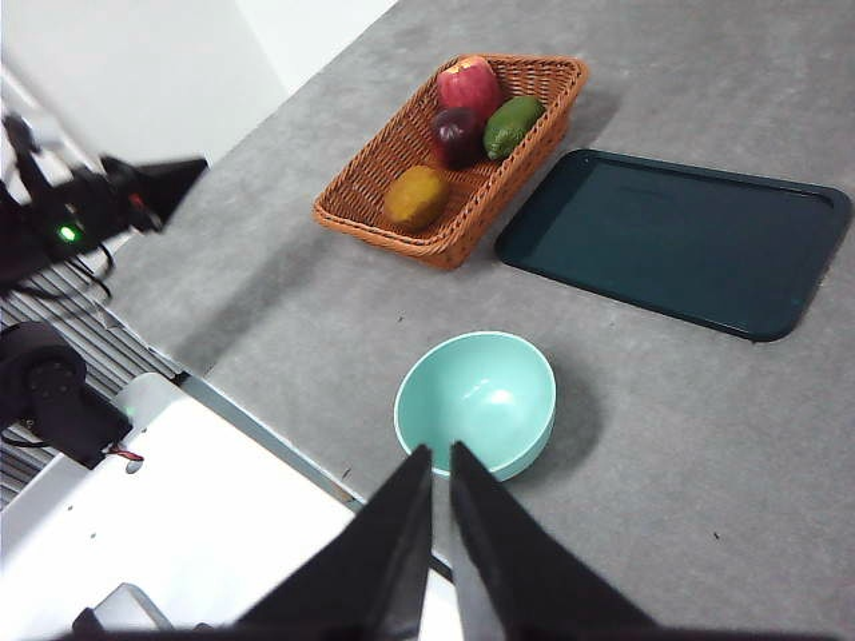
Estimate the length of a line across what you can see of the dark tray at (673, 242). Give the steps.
Actual span ≈ 26.9 cm
Opposite edges: (537, 188), (825, 274)
Span in pixels = √((825 - 537)² + (274 - 188)²) = 301 px
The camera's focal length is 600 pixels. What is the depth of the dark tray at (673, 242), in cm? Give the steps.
Distance from the camera = focal length · actual span / span in pixels = 600 · 26.9 / 301 = 53.6 cm
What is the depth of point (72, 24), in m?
1.23
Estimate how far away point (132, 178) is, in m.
0.48
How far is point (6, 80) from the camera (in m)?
1.19
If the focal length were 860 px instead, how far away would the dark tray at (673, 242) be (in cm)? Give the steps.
Distance from the camera = focal length · actual span / span in pixels = 860 · 26.9 / 301 = 76.9 cm
